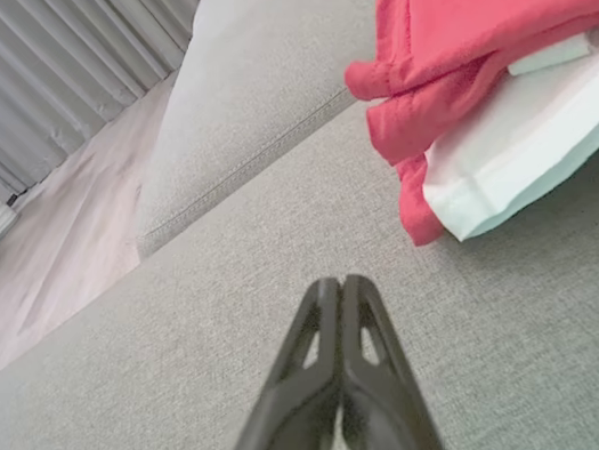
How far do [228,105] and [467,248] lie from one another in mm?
509

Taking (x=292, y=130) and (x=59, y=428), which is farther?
(x=292, y=130)

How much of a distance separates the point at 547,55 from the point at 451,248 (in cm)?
7.7

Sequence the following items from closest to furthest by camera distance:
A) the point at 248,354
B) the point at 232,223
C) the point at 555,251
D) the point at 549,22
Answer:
1. the point at 549,22
2. the point at 555,251
3. the point at 248,354
4. the point at 232,223

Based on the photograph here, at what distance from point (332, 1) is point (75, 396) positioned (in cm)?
55.1

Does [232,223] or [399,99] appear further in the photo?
[232,223]

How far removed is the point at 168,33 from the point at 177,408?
12.016 ft

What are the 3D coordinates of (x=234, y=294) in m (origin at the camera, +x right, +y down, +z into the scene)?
(-0.034, 0.036, 0.294)

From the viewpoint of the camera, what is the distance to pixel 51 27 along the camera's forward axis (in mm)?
3547

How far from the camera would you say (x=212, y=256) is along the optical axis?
0.35 metres

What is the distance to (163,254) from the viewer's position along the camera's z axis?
43.3 centimetres

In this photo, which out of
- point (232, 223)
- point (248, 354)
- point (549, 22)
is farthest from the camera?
point (232, 223)

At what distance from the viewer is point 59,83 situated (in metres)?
3.71

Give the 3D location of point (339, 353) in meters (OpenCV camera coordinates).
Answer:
(0.006, 0.019, 0.082)

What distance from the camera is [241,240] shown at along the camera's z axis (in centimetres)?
34.0

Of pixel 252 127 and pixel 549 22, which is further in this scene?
pixel 252 127

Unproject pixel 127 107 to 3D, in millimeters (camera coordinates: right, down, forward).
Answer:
(-1125, -765, 3804)

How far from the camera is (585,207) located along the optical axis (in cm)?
19.1

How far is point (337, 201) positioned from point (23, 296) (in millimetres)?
2121

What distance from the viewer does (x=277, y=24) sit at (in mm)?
779

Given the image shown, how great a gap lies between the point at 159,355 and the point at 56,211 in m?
2.78

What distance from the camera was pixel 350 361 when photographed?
0.08 metres

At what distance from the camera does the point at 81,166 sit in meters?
3.29
